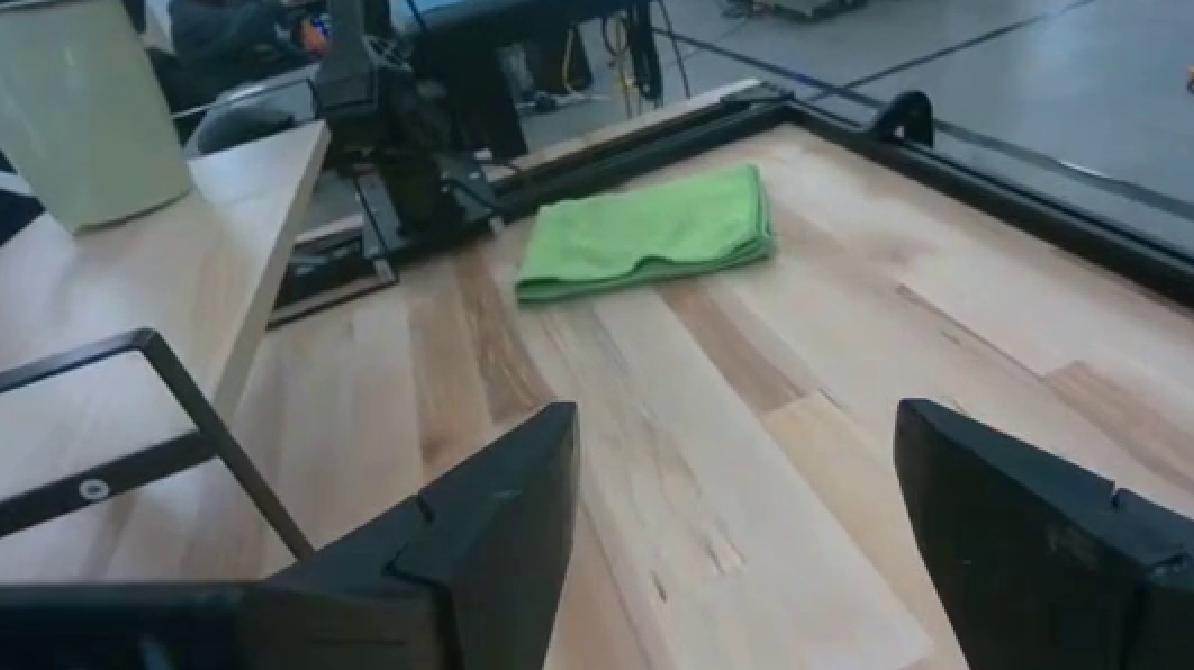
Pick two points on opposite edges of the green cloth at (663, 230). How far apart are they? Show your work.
Real size ≈ 19.0 cm
Endpoints: (525, 259), (767, 210)
Size in pixels = √((767 − 525)² + (259 − 210)²) = 247 px
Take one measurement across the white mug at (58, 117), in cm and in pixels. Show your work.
Real size ≈ 12.8 cm
Endpoints: (39, 1), (77, 229)
Size in pixels = √((77 − 39)² + (229 − 1)²) = 231 px
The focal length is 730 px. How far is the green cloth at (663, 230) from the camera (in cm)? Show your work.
Distance = focal length × real size ÷ size in pixels = 730 × 19.0 ÷ 247 = 56.2 cm
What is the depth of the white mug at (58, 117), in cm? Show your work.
Distance = focal length × real size ÷ size in pixels = 730 × 12.8 ÷ 231 = 40.5 cm
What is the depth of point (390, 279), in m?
0.63
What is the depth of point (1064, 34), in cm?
324.1
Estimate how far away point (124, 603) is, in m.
0.04
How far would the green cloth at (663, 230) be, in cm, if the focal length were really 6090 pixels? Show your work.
Distance = focal length × real size ÷ size in pixels = 6090 × 19.0 ÷ 247 = 468.5 cm
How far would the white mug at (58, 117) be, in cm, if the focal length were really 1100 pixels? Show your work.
Distance = focal length × real size ÷ size in pixels = 1100 × 12.8 ÷ 231 = 61.0 cm
